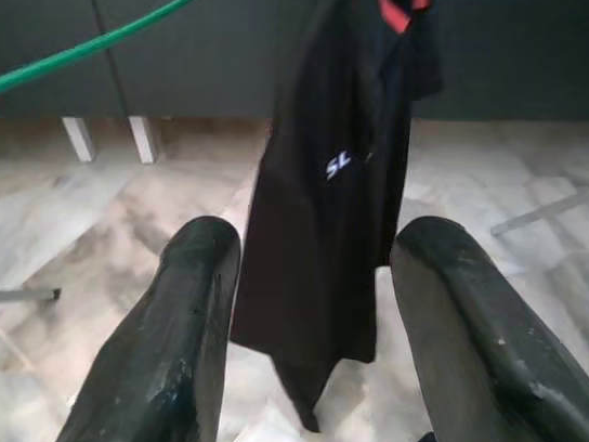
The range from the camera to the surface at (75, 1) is 0.896 meters.
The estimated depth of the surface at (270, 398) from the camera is 0.813 meters.
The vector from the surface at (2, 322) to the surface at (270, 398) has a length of 0.607 meters.
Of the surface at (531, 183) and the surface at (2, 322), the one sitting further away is the surface at (531, 183).
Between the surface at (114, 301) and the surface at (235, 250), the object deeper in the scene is the surface at (114, 301).
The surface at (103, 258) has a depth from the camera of 1.053 meters.
